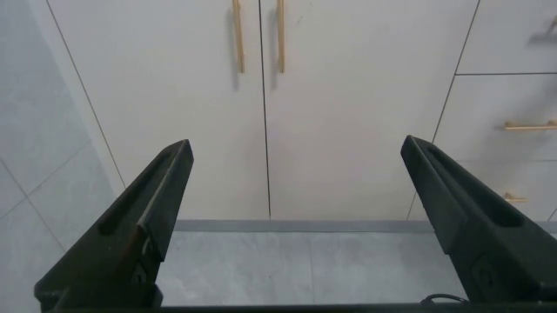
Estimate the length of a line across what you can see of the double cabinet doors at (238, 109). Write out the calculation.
Actual span ≈ 80.6 cm
Edge pixels: (94, 109), (441, 109)
Span in pixels = 441 - 94 = 347 px
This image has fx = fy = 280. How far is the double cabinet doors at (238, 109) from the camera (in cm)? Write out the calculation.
Depth = focal length * actual span / span in pixels = 280 * 80.6 / 347 = 65.0 cm
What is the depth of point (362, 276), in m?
0.856
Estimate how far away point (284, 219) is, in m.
0.881
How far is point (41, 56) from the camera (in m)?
0.554
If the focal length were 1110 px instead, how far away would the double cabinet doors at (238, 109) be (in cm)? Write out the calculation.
Depth = focal length * actual span / span in pixels = 1110 * 80.6 / 347 = 257.8 cm
